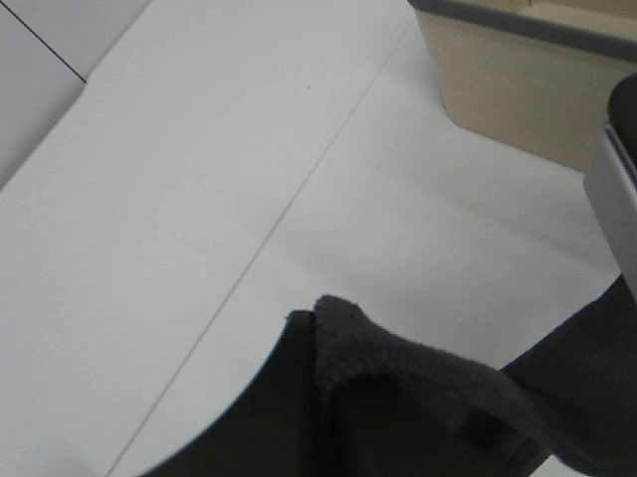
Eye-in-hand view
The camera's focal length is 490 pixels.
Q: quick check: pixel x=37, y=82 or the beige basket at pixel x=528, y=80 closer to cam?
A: The beige basket at pixel x=528, y=80 is closer.
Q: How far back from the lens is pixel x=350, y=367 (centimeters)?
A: Roughly 8.9 cm.
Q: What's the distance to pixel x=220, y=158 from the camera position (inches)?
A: About 30.5 in.
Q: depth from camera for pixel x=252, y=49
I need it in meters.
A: 0.875 m, roughly.
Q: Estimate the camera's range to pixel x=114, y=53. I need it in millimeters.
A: The depth is 1034 mm.
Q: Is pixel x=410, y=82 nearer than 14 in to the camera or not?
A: No
